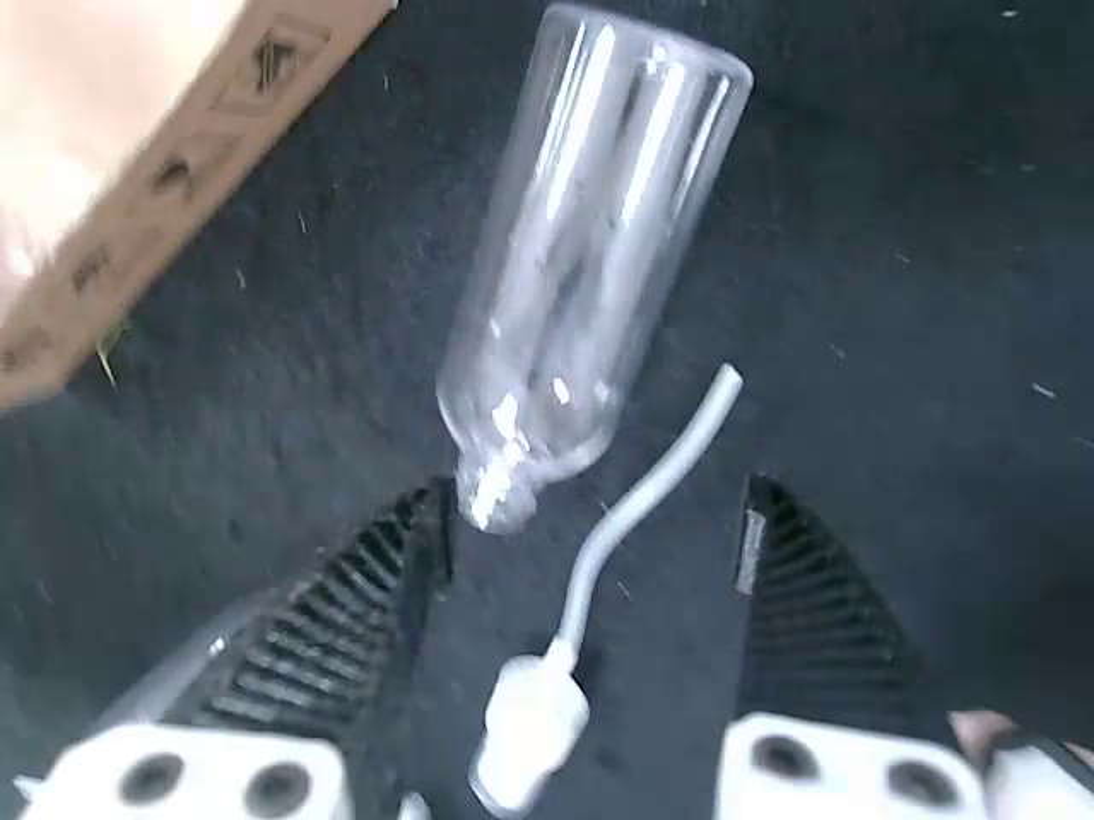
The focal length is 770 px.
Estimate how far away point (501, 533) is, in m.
0.214
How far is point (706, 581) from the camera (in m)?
0.207
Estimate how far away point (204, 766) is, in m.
0.074
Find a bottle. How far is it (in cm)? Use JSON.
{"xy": [628, 111], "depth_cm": 16.5}
